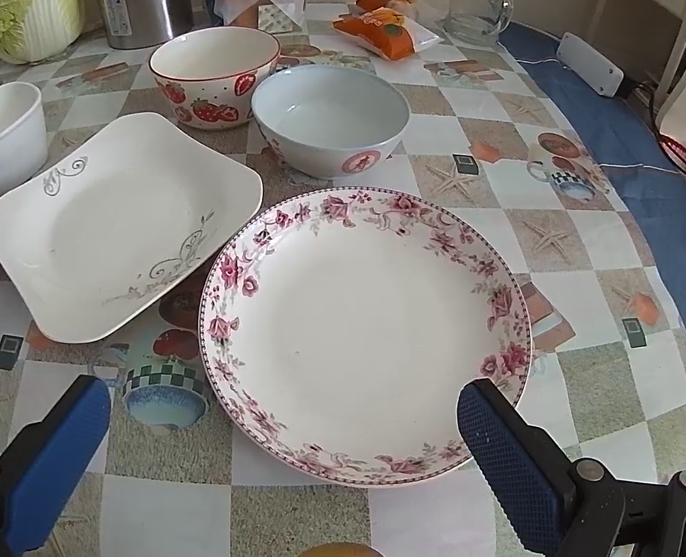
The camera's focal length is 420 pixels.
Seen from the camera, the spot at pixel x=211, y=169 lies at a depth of 27.7 cm.
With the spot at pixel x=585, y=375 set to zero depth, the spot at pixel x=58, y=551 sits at -9.6 cm.
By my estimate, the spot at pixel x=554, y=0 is 55.5 cm from the camera.
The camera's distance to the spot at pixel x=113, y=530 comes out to 15.7 cm.
